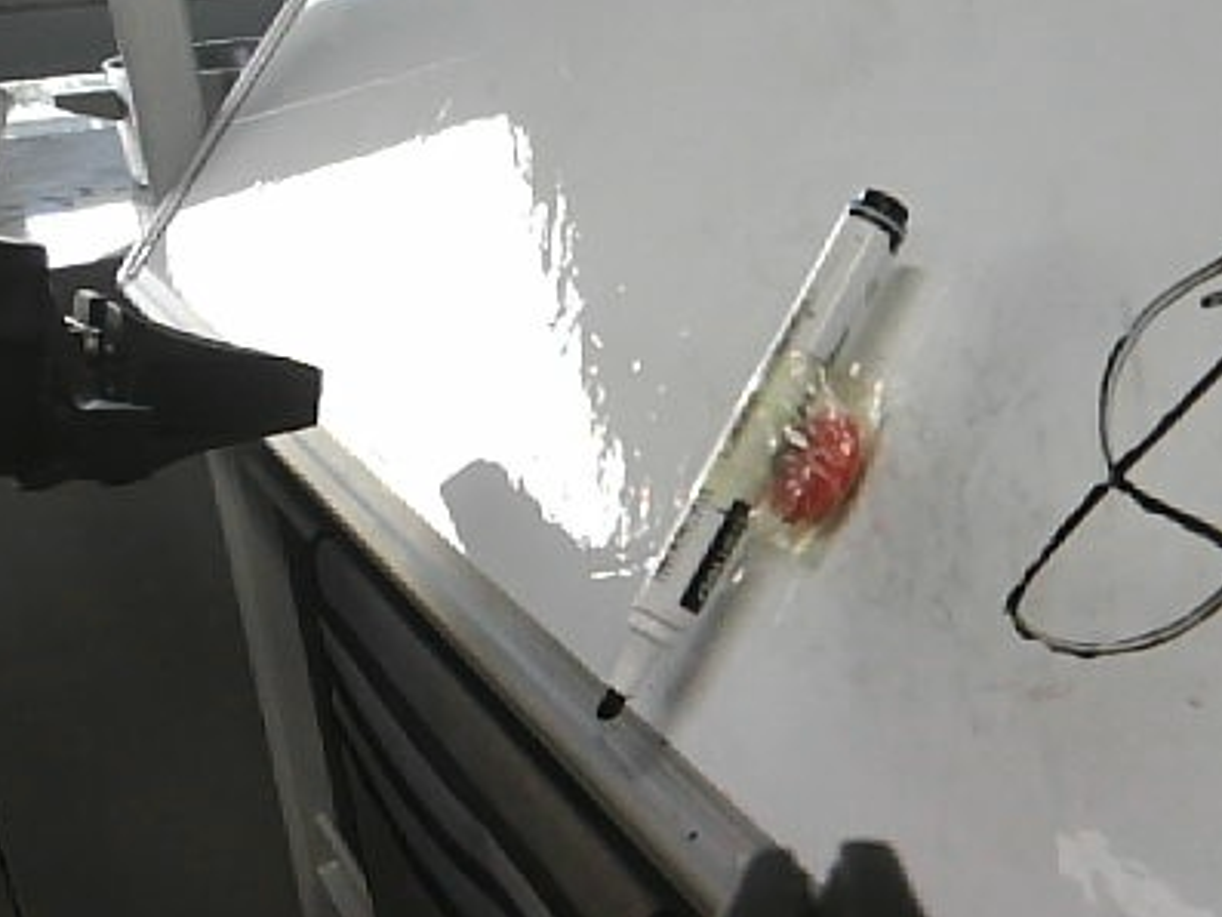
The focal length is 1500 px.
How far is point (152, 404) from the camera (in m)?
0.46
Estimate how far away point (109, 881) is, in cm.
104.2
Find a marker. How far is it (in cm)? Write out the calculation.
Location: (857, 256)
Opposite edges: (607, 718), (889, 198)
Span in pixels = √((889 - 607)² + (718 - 198)²) = 592 px
Physical span ≈ 14.7 cm
Depth = focal length × physical span / span in pixels = 1500 × 14.7 / 592 = 37.2 cm
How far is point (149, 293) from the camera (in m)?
0.84
